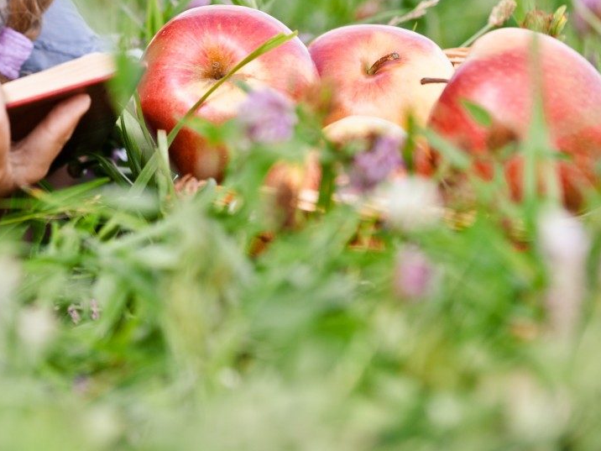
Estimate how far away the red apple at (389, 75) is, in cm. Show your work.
Edges: (315, 68), (454, 68)
True size ~ 5.7 cm
Size in the image = 454 - 315 = 139 px
Focal length ~ 2750 px
Distance from the camera = focal length * true size / size in the image = 2750 * 5.7 / 139 = 112.8 cm
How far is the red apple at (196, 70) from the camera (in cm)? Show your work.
Edges: (170, 159), (299, 38)
True size ~ 7.3 cm
Size in the image = sqrt((299 - 170)**2 + (159 - 38)**2) = 177 px
Distance from the camera = focal length * true size / size in the image = 2750 * 7.3 / 177 = 113.4 cm
